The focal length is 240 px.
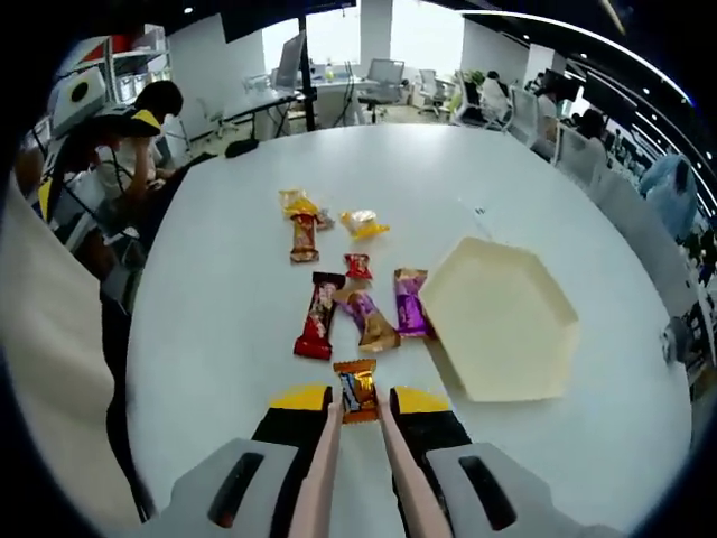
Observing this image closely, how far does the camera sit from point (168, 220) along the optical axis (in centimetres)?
35.8

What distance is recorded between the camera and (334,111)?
2006 millimetres

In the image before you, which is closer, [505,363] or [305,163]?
[505,363]

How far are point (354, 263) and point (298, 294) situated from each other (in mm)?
73

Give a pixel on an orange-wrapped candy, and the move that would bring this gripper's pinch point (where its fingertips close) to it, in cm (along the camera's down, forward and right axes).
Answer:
(357,391), offset (1.4, 0.4, -1.4)

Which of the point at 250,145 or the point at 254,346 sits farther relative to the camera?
the point at 250,145

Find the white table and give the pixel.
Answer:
(224, 291)

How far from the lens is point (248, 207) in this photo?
0.36m

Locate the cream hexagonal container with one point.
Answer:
(501,318)

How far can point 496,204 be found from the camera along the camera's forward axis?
1.256 ft

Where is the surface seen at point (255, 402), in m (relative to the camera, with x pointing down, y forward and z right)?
(0.119, 0.186, -0.101)

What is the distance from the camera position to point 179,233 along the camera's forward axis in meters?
0.33

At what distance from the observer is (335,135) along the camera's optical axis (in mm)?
569

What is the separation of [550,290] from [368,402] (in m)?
0.27

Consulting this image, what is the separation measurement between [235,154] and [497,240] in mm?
645

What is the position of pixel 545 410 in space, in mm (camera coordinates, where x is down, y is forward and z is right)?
(147, 171, 199)

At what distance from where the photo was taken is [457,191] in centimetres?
39.8

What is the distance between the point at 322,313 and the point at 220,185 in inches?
15.92

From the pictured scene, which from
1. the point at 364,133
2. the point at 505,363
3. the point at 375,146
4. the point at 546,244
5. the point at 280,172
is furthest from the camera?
the point at 364,133

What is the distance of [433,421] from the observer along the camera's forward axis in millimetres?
69
